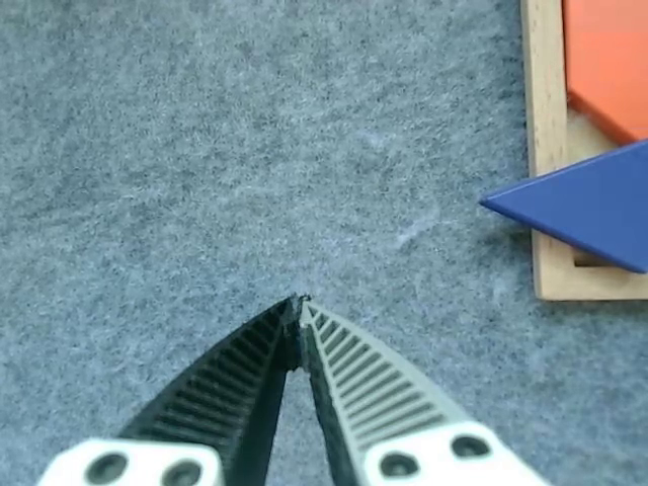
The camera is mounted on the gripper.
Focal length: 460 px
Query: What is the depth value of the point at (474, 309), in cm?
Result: Roughly 15 cm from the viewpoint.
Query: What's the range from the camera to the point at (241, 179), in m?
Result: It's roughly 0.17 m from the lens.
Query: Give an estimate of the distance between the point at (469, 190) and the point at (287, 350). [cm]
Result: 8 cm
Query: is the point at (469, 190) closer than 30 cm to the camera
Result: yes
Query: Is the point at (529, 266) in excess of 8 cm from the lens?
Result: yes
